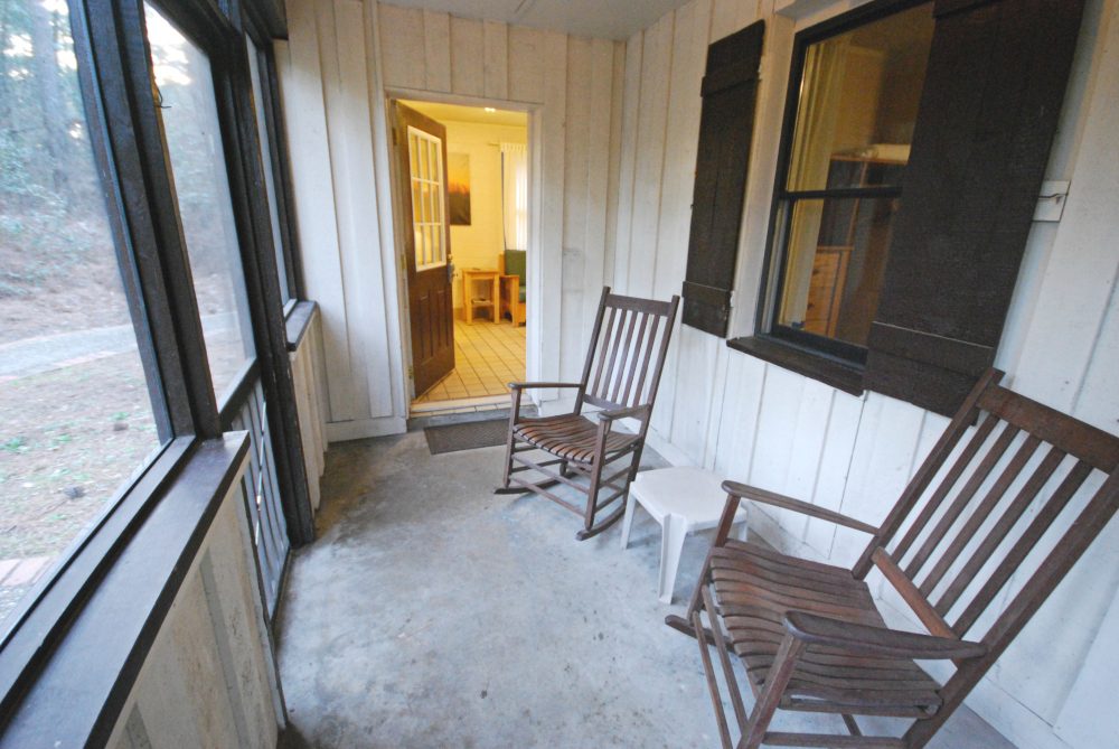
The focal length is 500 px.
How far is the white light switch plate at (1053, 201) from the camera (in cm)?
128.2
